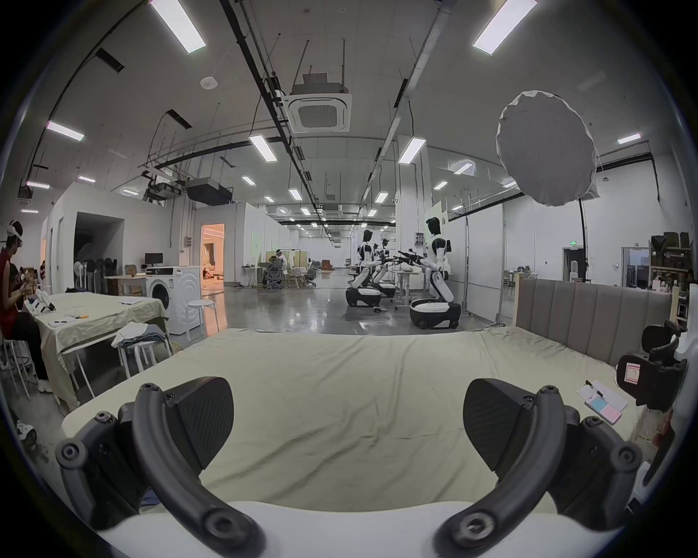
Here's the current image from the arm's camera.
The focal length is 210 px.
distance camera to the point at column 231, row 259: 6754 millimetres
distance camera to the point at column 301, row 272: 7254 millimetres
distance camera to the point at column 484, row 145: 5296 millimetres
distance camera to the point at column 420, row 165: 6063 millimetres
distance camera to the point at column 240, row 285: 6854 millimetres
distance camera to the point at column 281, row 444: 350 millimetres
